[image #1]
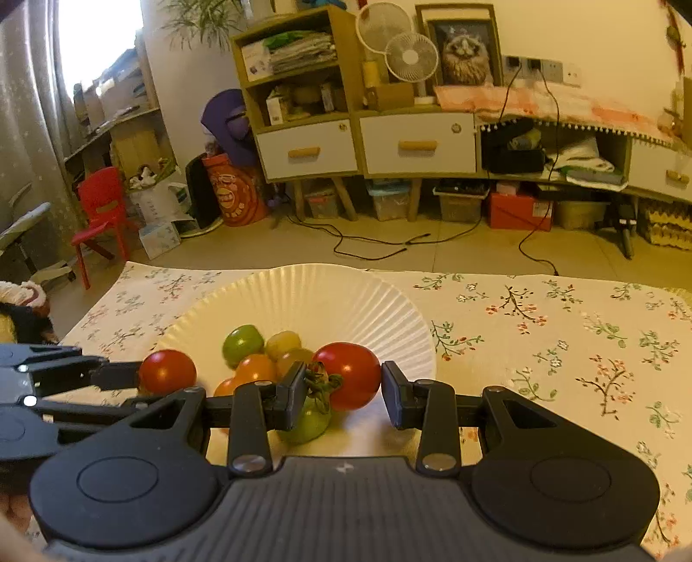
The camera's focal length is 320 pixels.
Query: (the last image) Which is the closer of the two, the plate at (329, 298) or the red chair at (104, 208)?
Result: plate
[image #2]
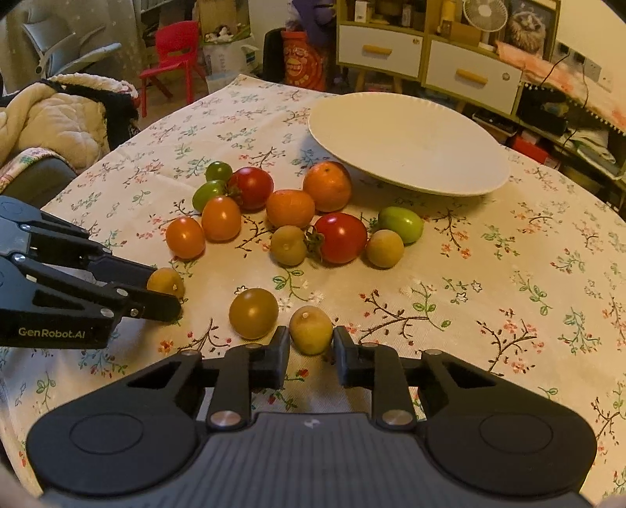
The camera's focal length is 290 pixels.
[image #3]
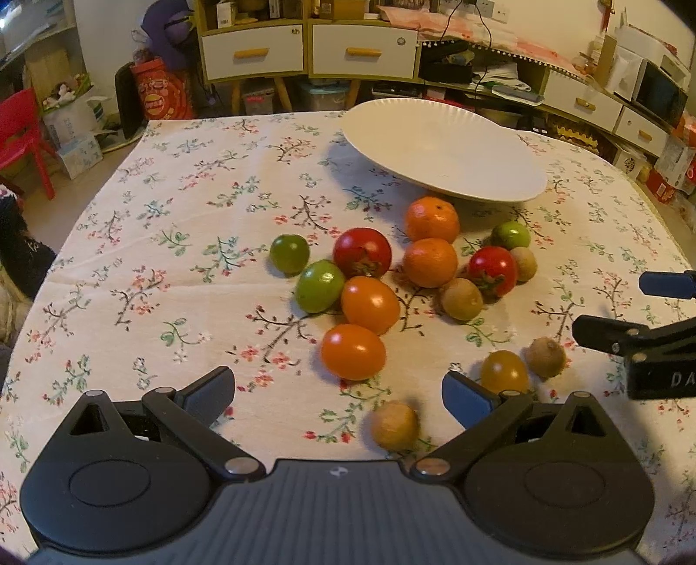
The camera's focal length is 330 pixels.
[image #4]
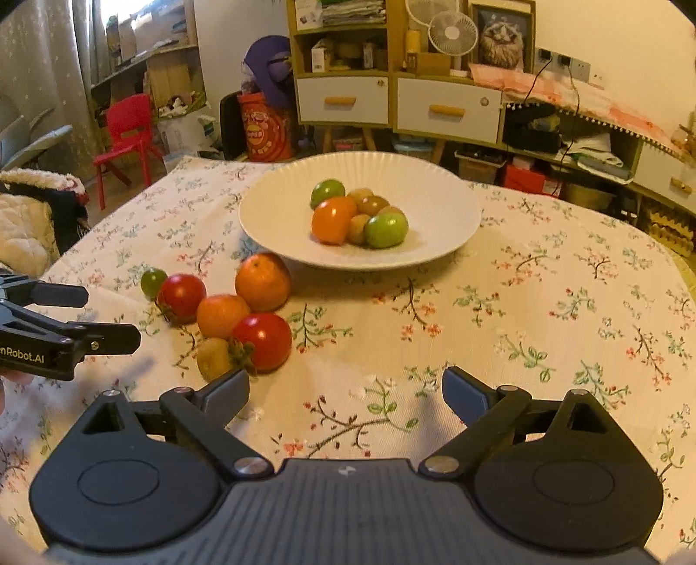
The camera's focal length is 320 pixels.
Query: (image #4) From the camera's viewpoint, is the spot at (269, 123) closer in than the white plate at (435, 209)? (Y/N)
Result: N
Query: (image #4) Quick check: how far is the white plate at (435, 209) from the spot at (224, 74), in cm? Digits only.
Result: 173.2
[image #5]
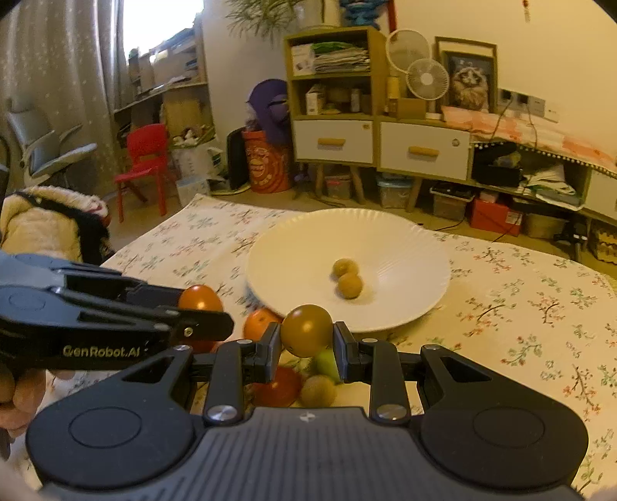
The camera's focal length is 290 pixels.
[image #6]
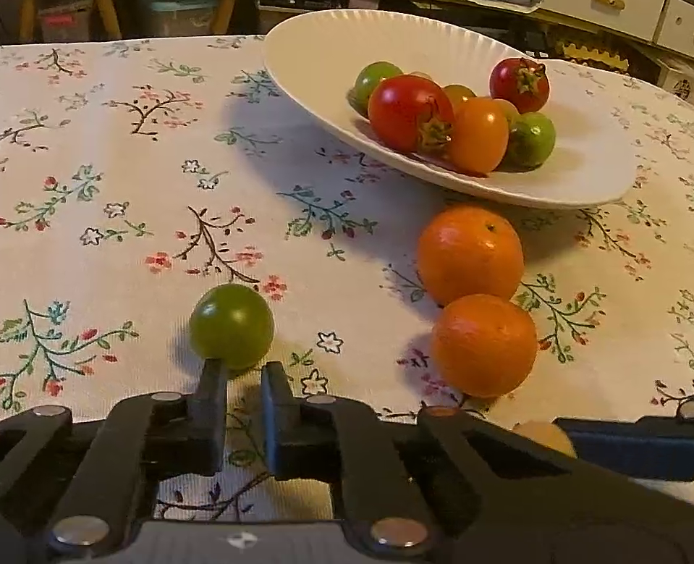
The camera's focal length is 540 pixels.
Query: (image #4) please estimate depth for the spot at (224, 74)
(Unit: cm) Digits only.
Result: 137.3
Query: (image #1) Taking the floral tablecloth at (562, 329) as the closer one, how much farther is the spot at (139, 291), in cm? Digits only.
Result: 18.5
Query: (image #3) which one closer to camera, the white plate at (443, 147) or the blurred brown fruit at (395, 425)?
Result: blurred brown fruit
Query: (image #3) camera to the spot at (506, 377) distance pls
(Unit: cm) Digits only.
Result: 15.9
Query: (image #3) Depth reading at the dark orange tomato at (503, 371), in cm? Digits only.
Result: 16.1
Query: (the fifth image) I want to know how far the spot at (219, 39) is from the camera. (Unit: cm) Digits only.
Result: 133.4
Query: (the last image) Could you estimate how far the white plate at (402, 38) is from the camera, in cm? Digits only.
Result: 33.3
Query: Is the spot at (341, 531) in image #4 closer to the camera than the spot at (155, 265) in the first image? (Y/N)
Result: Y
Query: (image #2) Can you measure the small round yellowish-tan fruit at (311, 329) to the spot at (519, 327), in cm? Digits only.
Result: 14.9
